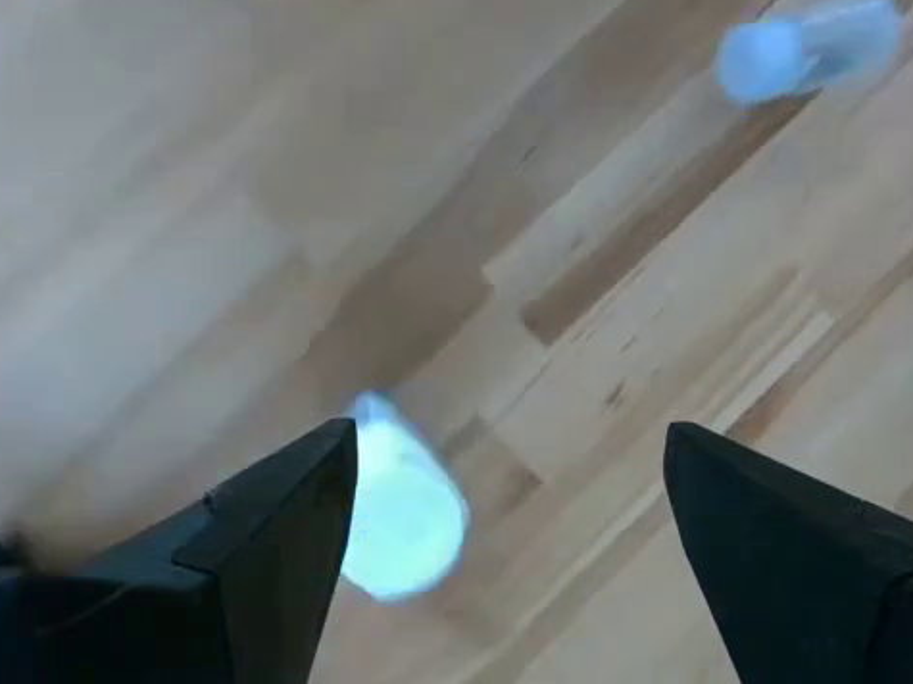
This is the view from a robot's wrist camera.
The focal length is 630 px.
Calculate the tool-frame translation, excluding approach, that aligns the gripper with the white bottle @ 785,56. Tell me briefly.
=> Shift 116 mm right and 79 mm up.
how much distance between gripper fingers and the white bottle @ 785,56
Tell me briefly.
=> Around 223 mm, I'd say.
